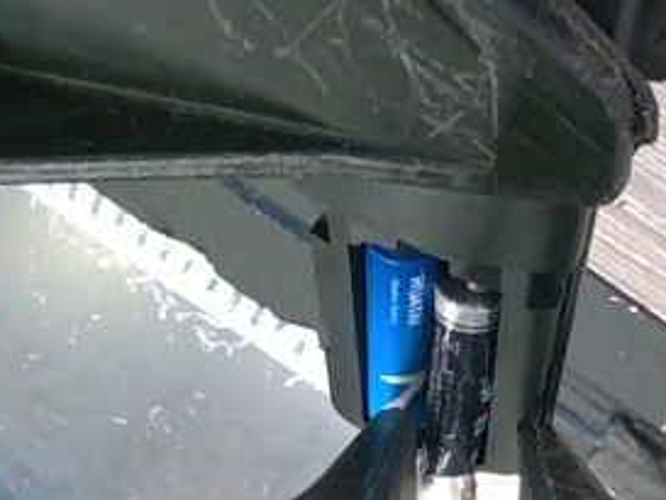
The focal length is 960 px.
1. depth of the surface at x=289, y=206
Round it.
14 inches or so.
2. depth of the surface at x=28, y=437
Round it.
21 inches or so.
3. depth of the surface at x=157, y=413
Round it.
18 inches or so.
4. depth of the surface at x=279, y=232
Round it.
14 inches or so.
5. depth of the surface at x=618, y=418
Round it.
13 inches or so.
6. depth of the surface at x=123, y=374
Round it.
18 inches or so.
